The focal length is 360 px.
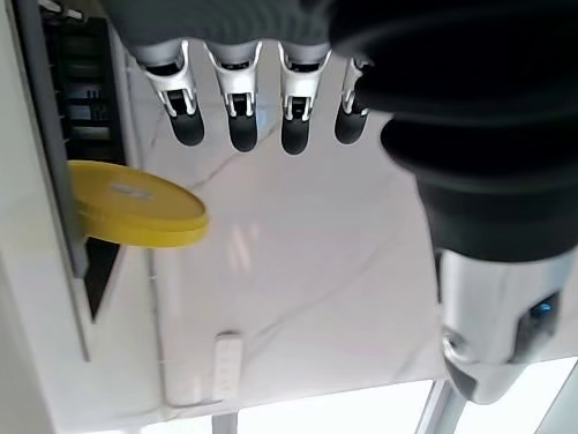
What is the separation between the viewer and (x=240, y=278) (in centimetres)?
79.0

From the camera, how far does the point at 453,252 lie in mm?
128

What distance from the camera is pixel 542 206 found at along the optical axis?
0.240 feet

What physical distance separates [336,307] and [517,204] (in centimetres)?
81.5

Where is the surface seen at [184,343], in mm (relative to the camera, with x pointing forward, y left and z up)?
(809, 242, -293)

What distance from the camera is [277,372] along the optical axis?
0.900 meters

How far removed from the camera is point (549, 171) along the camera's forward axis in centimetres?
6.1

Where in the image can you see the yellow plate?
(139, 203)

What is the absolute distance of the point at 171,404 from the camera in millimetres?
850

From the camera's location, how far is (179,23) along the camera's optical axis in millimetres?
74

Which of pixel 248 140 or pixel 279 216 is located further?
pixel 279 216

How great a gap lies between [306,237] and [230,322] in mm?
273

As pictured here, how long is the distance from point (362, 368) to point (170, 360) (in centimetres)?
50.2

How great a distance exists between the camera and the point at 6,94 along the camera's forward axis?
175mm

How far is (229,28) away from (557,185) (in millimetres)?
68

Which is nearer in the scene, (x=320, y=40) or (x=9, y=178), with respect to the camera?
(x=320, y=40)

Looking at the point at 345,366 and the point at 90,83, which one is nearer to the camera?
the point at 90,83

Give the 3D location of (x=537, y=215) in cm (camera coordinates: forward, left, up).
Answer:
(7.5, -5.2, 0.0)
